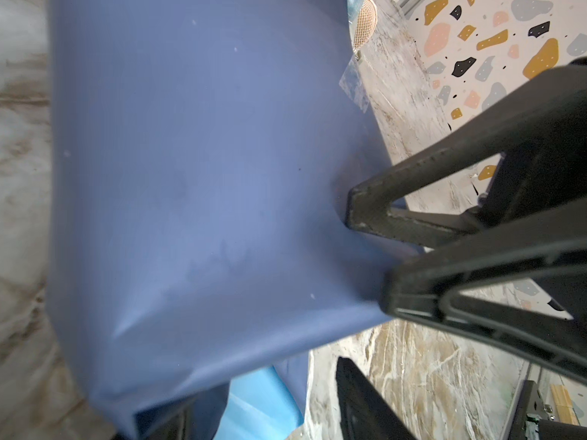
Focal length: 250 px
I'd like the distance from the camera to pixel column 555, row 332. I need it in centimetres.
7.5 cm
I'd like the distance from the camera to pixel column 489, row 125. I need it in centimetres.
8.6 cm
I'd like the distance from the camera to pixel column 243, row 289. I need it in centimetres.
5.9 cm
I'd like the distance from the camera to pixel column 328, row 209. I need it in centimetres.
9.2 cm
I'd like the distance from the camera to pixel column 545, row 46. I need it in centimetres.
55.2 cm
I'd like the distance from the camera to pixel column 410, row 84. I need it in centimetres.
50.1 cm
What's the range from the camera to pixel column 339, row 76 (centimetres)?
12.8 cm
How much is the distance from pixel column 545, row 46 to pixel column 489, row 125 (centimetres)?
68.0 cm
